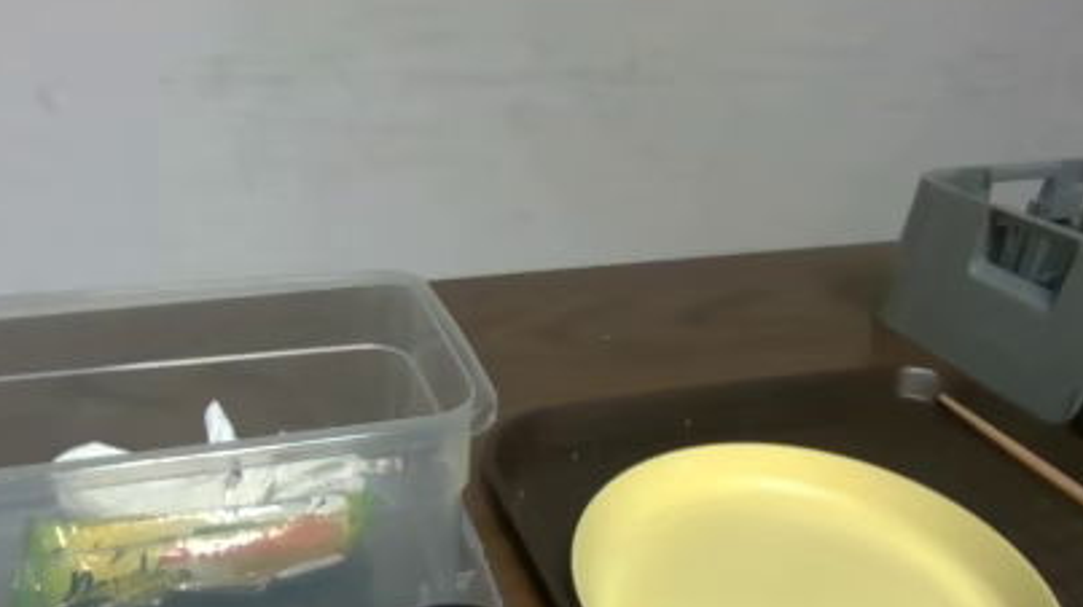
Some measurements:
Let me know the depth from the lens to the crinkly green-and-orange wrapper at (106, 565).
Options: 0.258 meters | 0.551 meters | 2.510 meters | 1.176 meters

0.258 meters

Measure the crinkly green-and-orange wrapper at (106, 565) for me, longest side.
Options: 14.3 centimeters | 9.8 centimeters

9.8 centimeters

